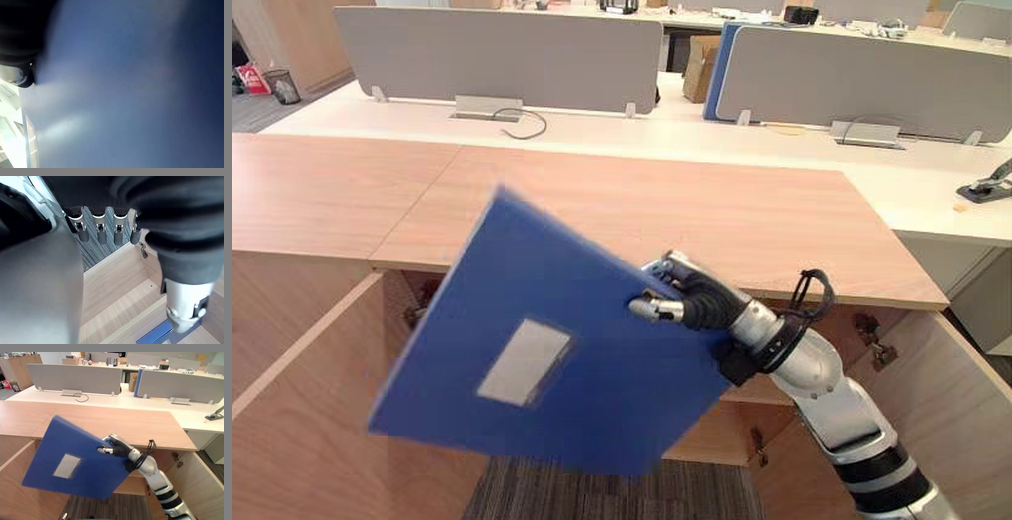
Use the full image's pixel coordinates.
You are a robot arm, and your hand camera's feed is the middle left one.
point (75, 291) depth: 11.5 cm.
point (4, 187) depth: 14.3 cm.
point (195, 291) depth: 4.8 cm.
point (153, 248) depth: 5.4 cm.
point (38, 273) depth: 9.0 cm.
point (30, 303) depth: 7.7 cm.
